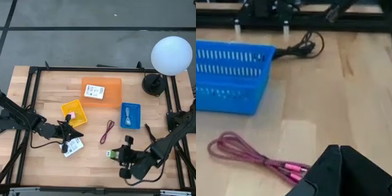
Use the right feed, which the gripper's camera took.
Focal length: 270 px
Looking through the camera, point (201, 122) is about 0.368 m away.
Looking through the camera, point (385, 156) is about 0.317 m away.
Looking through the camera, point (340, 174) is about 0.080 m away.
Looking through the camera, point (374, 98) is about 0.412 m away.
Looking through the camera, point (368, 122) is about 0.367 m away.
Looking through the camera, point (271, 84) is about 0.443 m away.
